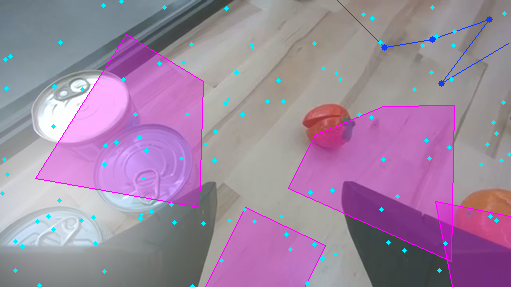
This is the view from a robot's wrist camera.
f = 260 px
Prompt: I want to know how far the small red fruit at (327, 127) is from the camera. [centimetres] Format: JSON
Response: {"estimate_cm": 25.3}

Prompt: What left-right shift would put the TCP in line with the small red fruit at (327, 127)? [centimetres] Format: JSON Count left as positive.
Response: {"left_cm": -5.8}

